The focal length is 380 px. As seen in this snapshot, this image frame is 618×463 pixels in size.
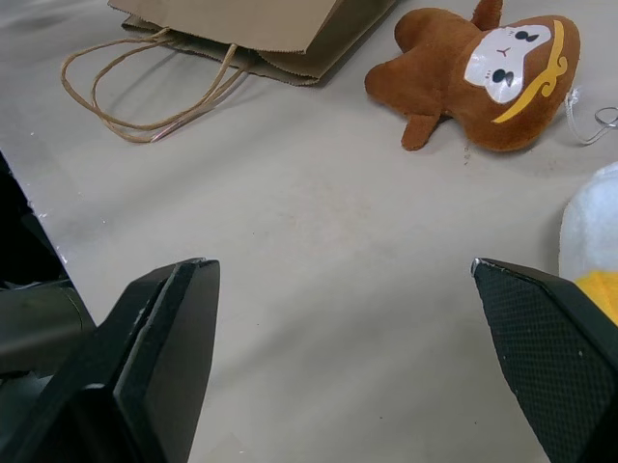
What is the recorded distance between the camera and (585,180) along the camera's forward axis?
171mm

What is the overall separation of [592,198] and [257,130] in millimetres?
176

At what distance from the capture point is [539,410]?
0.073 meters

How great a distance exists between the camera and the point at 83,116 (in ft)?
0.903

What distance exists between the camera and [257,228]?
0.654 ft

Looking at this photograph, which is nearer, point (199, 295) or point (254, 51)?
point (199, 295)

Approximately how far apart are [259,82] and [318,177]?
101 millimetres

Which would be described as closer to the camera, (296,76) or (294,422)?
(294,422)

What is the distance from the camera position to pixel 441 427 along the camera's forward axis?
124mm

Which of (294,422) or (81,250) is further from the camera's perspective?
(81,250)

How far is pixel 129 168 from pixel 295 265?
0.131 metres

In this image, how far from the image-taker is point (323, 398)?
5.63 inches

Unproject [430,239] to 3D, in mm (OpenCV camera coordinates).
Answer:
(59, 4, 177)

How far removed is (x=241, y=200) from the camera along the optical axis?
21.1 cm

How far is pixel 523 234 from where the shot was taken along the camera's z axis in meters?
0.166

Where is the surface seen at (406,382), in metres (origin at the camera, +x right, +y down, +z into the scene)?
(0.038, 0.056, 0.139)

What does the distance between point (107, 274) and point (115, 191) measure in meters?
0.058

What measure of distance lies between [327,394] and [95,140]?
22.8cm

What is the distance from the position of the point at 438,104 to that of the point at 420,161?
0.114 ft

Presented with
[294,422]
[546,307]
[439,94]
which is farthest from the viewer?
[439,94]

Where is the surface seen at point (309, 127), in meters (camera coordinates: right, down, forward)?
(0.003, -0.063, 0.231)

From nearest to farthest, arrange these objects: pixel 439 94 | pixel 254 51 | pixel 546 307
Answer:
pixel 546 307 < pixel 439 94 < pixel 254 51

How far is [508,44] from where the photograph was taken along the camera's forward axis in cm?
18.0
